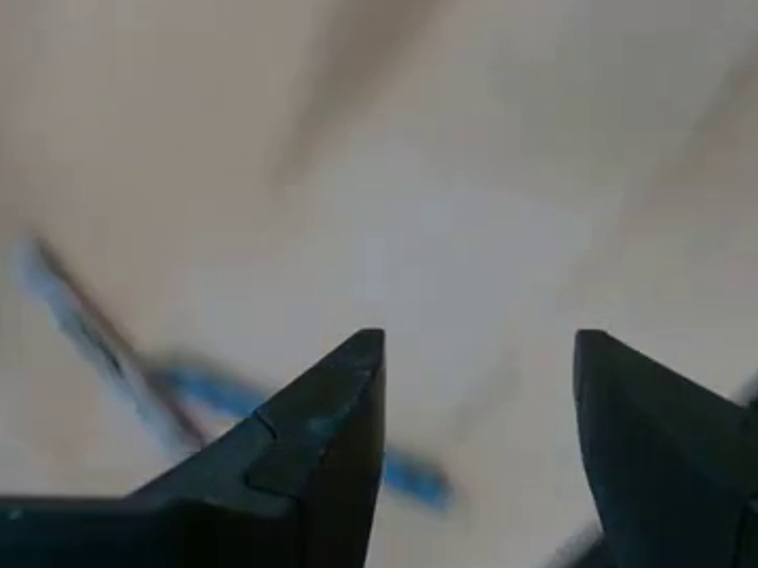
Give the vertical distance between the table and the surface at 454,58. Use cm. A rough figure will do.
roughly 0 cm
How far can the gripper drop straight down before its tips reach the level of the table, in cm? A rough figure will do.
roughly 5 cm
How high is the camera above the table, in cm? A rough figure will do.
roughly 15 cm
